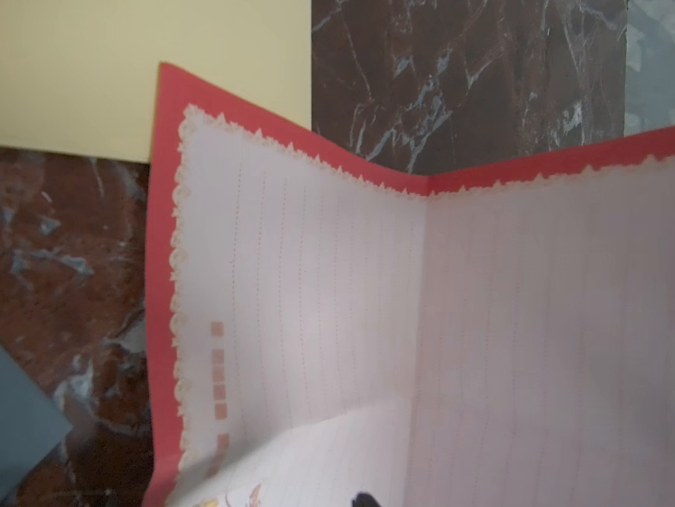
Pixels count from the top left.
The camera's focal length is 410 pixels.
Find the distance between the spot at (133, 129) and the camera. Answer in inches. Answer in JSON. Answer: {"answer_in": 3.5}
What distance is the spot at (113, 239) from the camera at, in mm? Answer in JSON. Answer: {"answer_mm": 86}
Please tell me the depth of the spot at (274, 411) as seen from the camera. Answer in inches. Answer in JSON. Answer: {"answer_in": 4.8}
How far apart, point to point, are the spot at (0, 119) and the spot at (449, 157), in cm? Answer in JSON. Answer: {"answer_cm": 19.0}
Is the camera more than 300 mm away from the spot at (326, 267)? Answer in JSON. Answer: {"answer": false}
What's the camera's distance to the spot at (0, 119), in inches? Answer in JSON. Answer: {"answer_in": 2.6}
